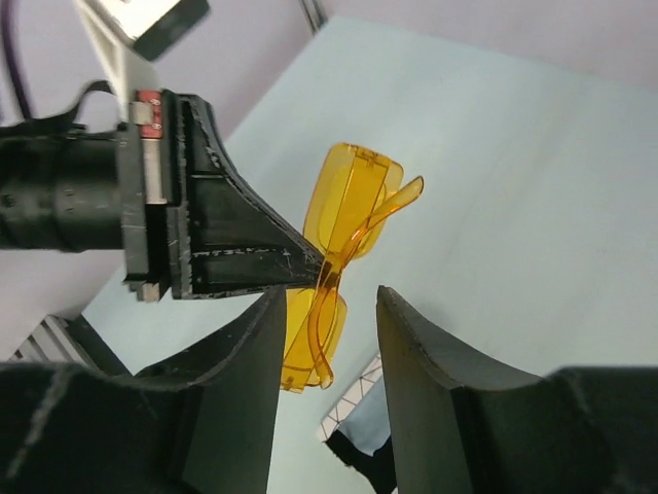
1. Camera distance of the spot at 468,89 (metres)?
0.596 m
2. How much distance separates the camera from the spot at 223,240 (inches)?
8.6 in
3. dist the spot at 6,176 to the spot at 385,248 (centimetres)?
41.2 cm
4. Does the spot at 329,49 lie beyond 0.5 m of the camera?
yes
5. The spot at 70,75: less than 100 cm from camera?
yes
